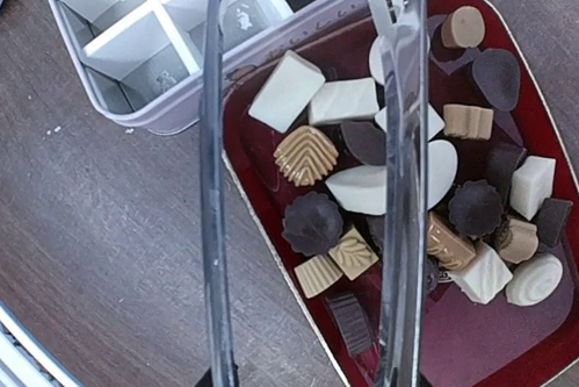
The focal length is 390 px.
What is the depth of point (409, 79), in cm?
7.5
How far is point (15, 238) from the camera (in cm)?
20.2
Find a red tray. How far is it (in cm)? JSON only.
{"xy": [490, 356], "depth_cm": 20.7}
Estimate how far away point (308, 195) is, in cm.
18.5
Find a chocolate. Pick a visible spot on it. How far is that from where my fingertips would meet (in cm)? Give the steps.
Where the fingertips would meet: at (312, 379), depth: about 9.2 cm
Chocolate: at (312, 223), depth: about 18.6 cm
Forward = object depth - fingertip depth = 18.6 - 9.2 = 9.4 cm
Right of the fingertips: about 0.1 cm
Down from the fingertips: about -2.8 cm
Distance = sqrt(forward^2 + right^2 + down^2) = sqrt(9.4^2 + 0.1^2 + (-2.8)^2) = 9.8 cm
